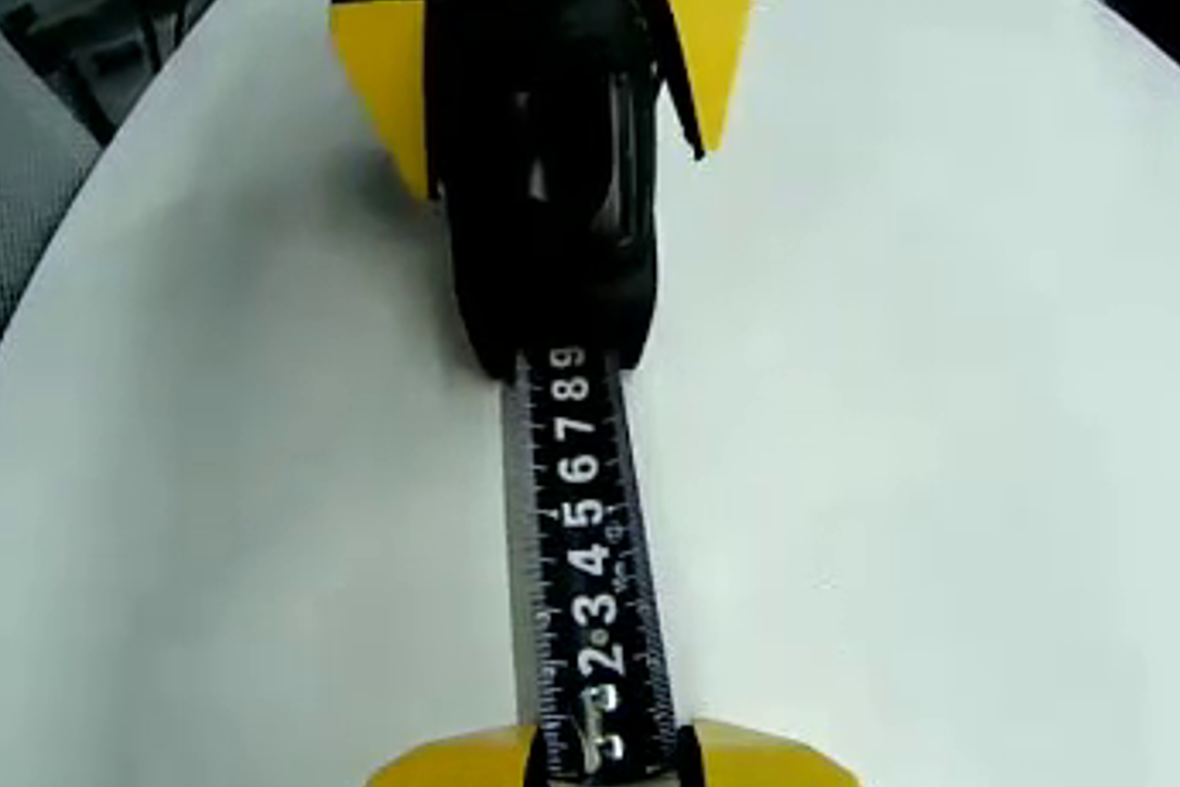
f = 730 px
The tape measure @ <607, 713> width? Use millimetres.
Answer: approx. 24 millimetres
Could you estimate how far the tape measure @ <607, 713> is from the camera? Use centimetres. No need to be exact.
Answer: approx. 12 centimetres
